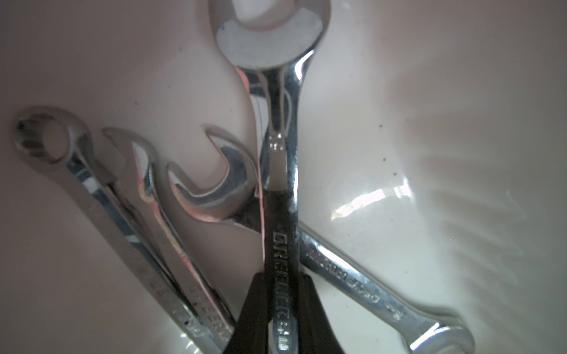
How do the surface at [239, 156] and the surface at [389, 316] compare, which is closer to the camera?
the surface at [239, 156]
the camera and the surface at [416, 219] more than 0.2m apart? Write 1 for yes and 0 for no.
0
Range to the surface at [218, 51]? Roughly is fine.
roughly 0.07m
